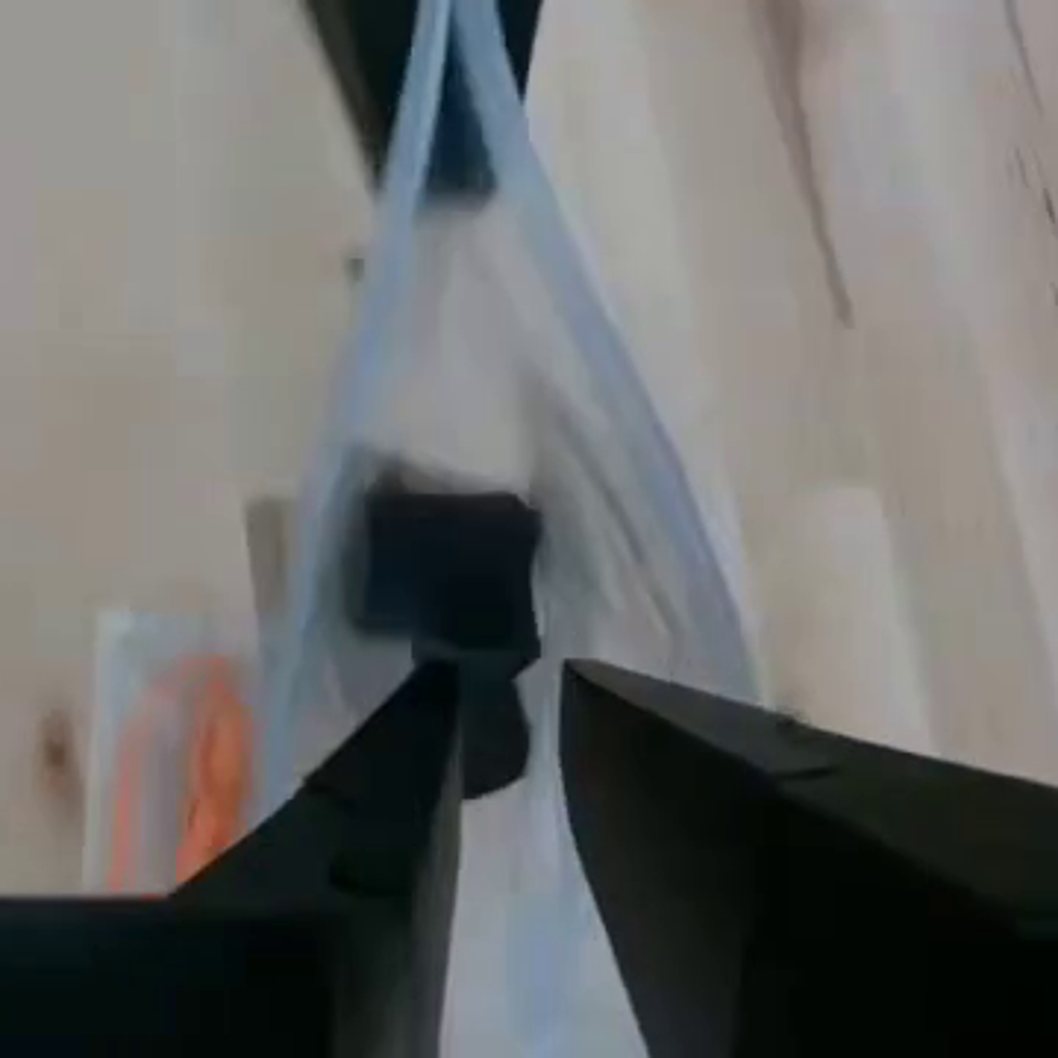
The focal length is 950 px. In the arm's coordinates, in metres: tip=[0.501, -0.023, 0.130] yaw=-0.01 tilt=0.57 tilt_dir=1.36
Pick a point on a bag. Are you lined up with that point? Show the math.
Bag: pixel (486, 386)
Going straight down, the gripper lands at: (391, 712)
Error right in the image ≈ 0.024 m
Error up in the image ≈ 0.085 m
Image right, in the arm's axes = (cos(yaw), sin(yaw)) = (cos(-0.01), sin(-0.01)) = (1.000, -0.010)
Image up, in the arm's axes = (-sin(yaw), cos(yaw)) = (0.010, 1.000)
Move = error right × image right + error up × image up = 0.024 × (1.000, -0.010) + 0.085 × (0.010, 1.000) = (0.025, 0.085) m
Target = tip + move = (0.501, -0.023) + (0.025, 0.085) = (0.526, 0.062) m
Length of the move = √(0.025² + 0.085²) = 0.089 m
Lined up (within 0.02 m)? 0.089 ≥ 0.02, so no
